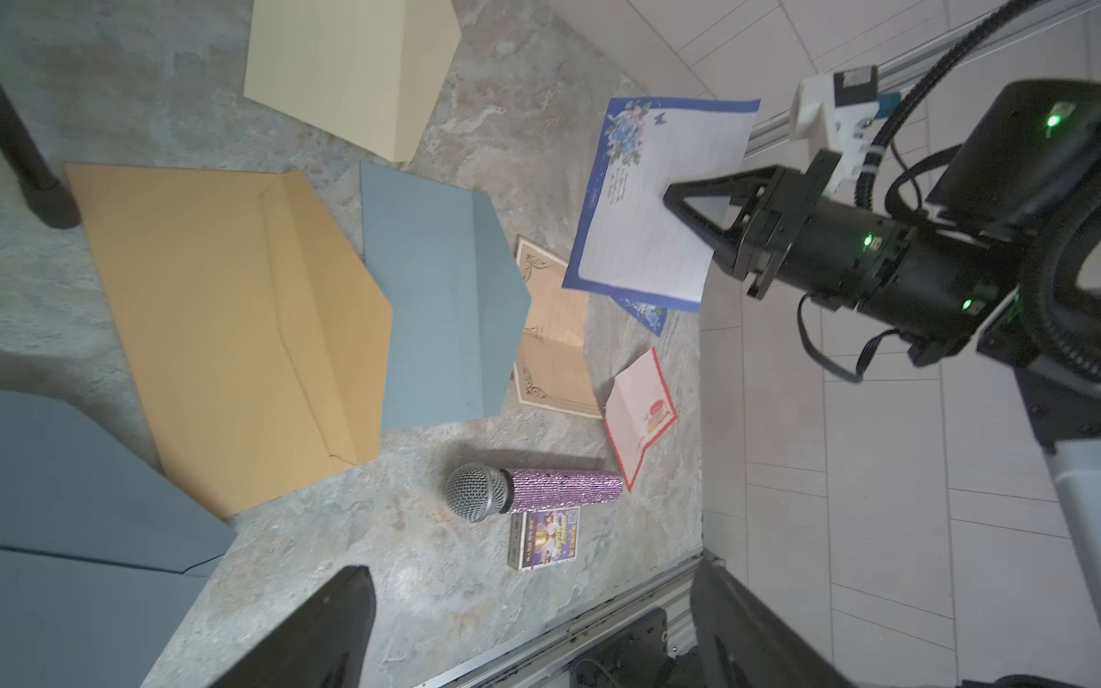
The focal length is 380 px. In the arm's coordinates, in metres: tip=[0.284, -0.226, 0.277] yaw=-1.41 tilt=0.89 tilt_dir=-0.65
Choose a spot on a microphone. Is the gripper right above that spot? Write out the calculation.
Microphone: at (536, 491)
Spot straight below the gripper: (303, 460)
Error right in the image ≈ 0.197 m
Error up in the image ≈ -0.044 m
Image right, in the arm's axes = (cos(yaw), sin(yaw)) = (cos(-1.41), sin(-1.41)) = (0.160, -0.987)
Image up, in the arm's axes = (-sin(yaw), cos(yaw)) = (0.987, 0.160)
Move = error right × image right + error up × image up = 0.197 × (0.160, -0.987) + (-0.044) × (0.987, 0.160) = (-0.012, -0.201) m
Goal = tip + move = (0.284, -0.226) + (-0.012, -0.201) = (0.272, -0.427) m
Length of the move = √((-0.012)² + (-0.201)²) = 0.201 m
Lined up (within 0.02 m)? 0.201 ≥ 0.02, so no
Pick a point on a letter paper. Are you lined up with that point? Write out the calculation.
Letter paper: at (649, 226)
Spot straight below the gripper: (303, 460)
Error right in the image ≈ 0.206 m
Error up in the image ≈ 0.173 m
Image right, in the arm's axes = (cos(yaw), sin(yaw)) = (cos(-1.41), sin(-1.41)) = (0.160, -0.987)
Image up, in the arm's axes = (-sin(yaw), cos(yaw)) = (0.987, 0.160)
Move = error right × image right + error up × image up = 0.206 × (0.160, -0.987) + 0.173 × (0.987, 0.160) = (0.204, -0.176) m
Goal = tip + move = (0.284, -0.226) + (0.204, -0.176) = (0.488, -0.402) m
Length of the move = √(0.204² + (-0.176)²) = 0.269 m
Lined up (within 0.02 m)? 0.269 ≥ 0.02, so no
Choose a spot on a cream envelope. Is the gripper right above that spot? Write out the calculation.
Cream envelope: at (352, 78)
Spot straight below the gripper: (303, 460)
Error right in the image ≈ 0.020 m
Error up in the image ≈ 0.294 m
Image right, in the arm's axes = (cos(yaw), sin(yaw)) = (cos(-1.41), sin(-1.41)) = (0.160, -0.987)
Image up, in the arm's axes = (-sin(yaw), cos(yaw)) = (0.987, 0.160)
Move = error right × image right + error up × image up = 0.020 × (0.160, -0.987) + 0.294 × (0.987, 0.160) = (0.293, 0.027) m
Goal = tip + move = (0.284, -0.226) + (0.293, 0.027) = (0.577, -0.199) m
Length of the move = √(0.293² + 0.027²) = 0.294 m
Lined up (within 0.02 m)? 0.294 ≥ 0.02, so no
